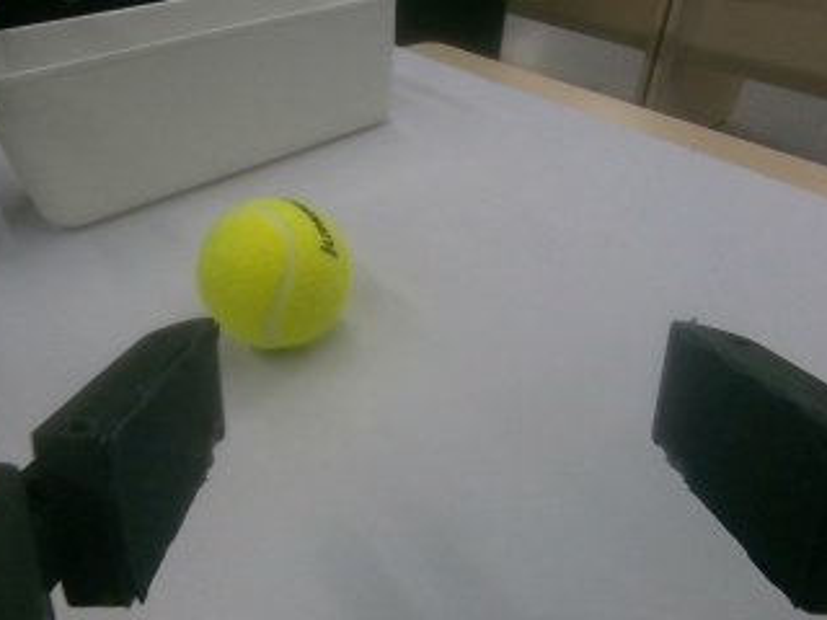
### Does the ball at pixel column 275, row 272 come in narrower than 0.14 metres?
Yep.

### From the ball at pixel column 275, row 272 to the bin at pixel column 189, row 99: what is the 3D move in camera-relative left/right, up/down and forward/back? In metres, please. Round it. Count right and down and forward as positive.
[-0.08, -0.11, +0.12]

